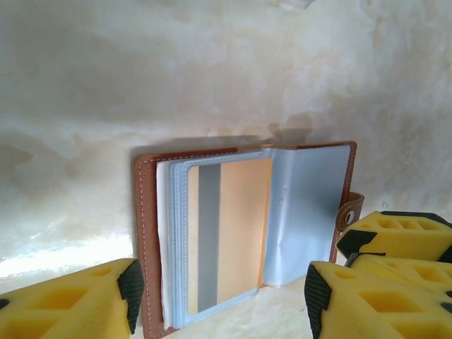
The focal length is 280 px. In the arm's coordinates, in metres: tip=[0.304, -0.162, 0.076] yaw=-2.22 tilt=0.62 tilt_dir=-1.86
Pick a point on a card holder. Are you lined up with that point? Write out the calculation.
Card holder: at (145, 240)
Where the gripper would land, going straight down: (164, 220)
Gap right in the image ~ -0.009 m
Gap up in the image ~ -0.010 m
Image right, in the arm's axes = (cos(yaw), sin(yaw)) = (cos(-2.22), sin(-2.22)) = (-0.605, -0.797)
Image up, in the arm's axes = (-sin(yaw), cos(yaw)) = (0.797, -0.605)
Move = gap right * image right + gap up * image up = -0.009 * (-0.605, -0.797) + (-0.010) * (0.797, -0.605) = (-0.003, 0.013) m
Goal = tip + move = (0.304, -0.162) + (-0.003, 0.013) = (0.301, -0.149) m
Length of the move = sqrt((-0.003)**2 + 0.013**2) = 0.013 m
Lined up (within 0.02 m)? 0.013 < 0.02, so yes
